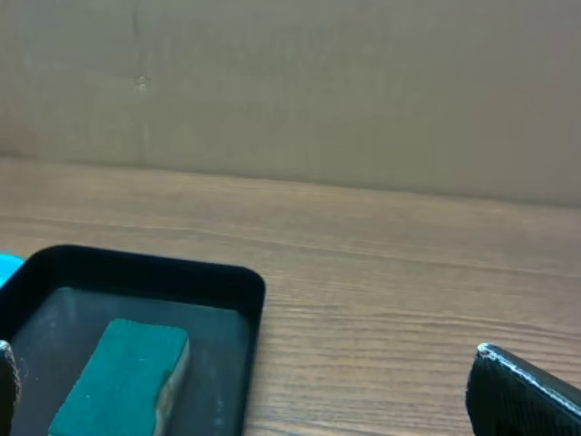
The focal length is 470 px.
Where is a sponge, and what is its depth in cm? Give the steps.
Location: (114, 416)
Edges: (77, 381), (169, 412)
Size in pixels = sqrt((169 - 77)^2 + (412 - 381)^2) = 97 px
Actual size ≈ 5.7 cm
Depth = focal length * actual size / size in pixels = 470 * 5.7 / 97 = 27.6 cm
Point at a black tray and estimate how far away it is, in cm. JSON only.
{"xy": [77, 287], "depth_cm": 39.4}
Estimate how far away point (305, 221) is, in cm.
53.9
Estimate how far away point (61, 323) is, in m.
0.364
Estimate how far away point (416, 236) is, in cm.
52.4
